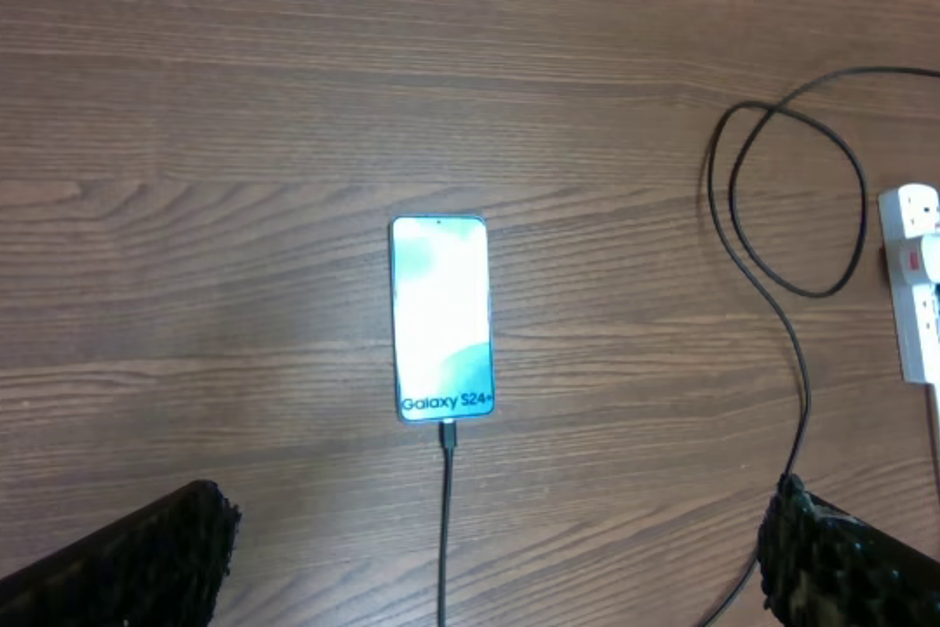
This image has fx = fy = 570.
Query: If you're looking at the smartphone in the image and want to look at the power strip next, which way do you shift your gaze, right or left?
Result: right
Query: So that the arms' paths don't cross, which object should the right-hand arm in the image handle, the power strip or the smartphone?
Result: the power strip
